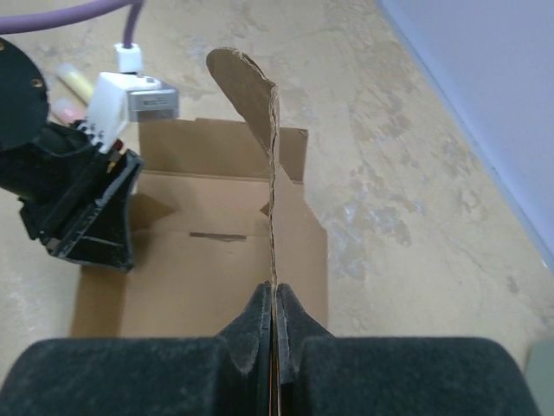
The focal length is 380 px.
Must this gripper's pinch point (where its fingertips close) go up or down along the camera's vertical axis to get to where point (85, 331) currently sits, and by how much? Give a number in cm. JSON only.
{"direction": "down", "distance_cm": 8.9}

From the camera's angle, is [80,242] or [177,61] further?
[177,61]

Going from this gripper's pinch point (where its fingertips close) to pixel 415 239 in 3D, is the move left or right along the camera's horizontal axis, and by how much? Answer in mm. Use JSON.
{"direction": "right", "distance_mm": 183}

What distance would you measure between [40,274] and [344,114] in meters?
0.44

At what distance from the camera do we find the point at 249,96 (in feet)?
0.53

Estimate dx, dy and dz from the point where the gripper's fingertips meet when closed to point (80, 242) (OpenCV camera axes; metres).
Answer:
(-0.161, 0.000, 0.160)

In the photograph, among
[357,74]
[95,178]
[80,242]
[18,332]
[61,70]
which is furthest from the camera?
[357,74]

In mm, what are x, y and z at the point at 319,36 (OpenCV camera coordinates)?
(70, -280, 618)

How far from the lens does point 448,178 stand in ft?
1.79

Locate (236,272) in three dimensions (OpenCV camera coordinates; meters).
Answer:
(-0.043, 0.069, 0.404)

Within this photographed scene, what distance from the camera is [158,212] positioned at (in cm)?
40.7

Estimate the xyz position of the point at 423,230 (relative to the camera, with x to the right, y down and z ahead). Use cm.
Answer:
(19.7, 3.0, 50.1)

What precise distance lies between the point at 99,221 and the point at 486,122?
56.5cm

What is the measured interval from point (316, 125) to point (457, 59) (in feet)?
0.89

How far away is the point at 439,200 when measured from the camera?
526mm

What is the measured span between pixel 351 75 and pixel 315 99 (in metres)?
0.08

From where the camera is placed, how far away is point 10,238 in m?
0.41

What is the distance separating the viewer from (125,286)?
0.38 m

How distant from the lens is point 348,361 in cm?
3.3

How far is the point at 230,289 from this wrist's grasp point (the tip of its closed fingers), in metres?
0.26

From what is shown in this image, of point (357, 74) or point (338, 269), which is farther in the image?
point (357, 74)

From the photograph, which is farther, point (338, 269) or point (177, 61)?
point (177, 61)

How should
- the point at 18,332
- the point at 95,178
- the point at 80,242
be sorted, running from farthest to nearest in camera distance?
the point at 18,332 > the point at 80,242 > the point at 95,178

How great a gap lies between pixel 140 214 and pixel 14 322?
0.16m

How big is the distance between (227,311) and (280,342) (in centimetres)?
31.8

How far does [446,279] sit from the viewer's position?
18.78 inches

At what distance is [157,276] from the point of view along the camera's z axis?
1.289 ft
